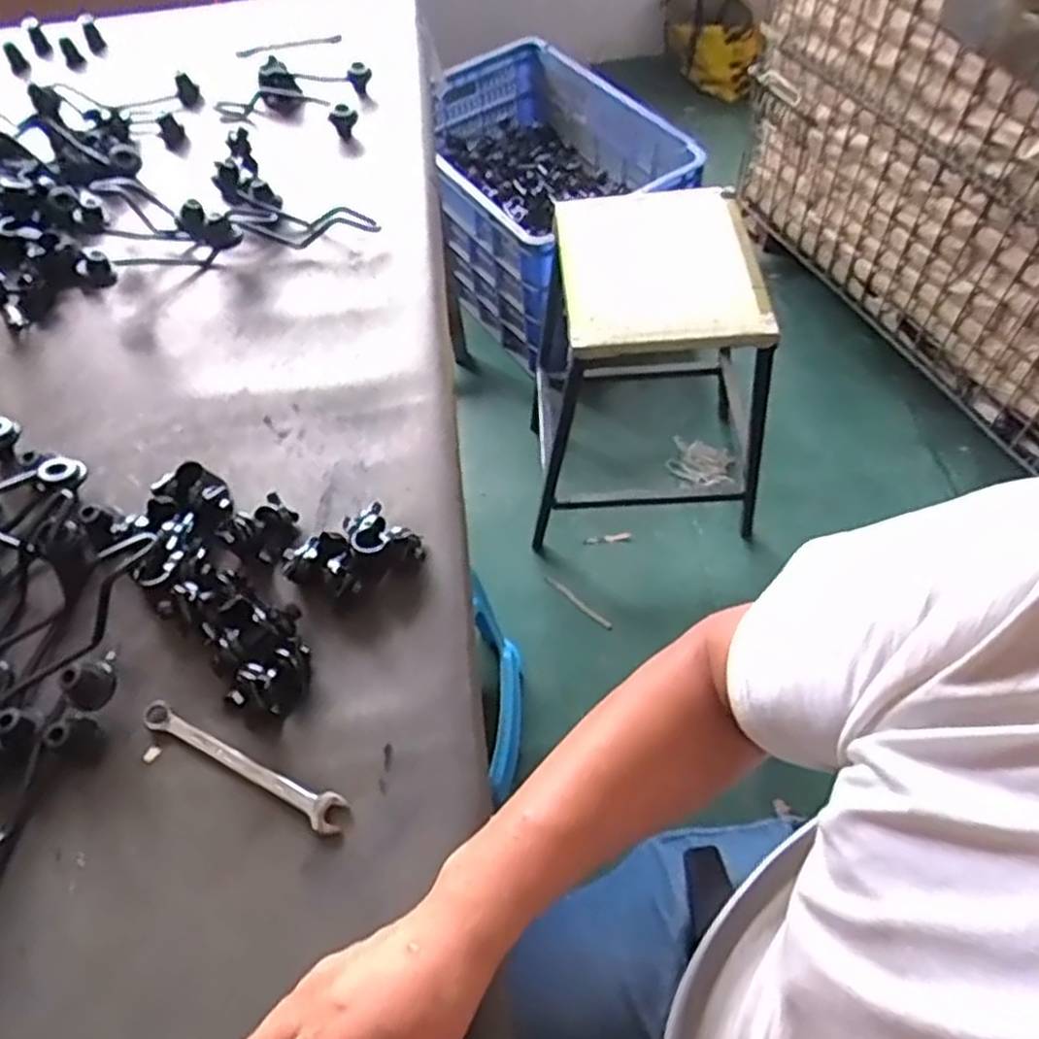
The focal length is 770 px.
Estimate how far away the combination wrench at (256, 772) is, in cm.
53.3
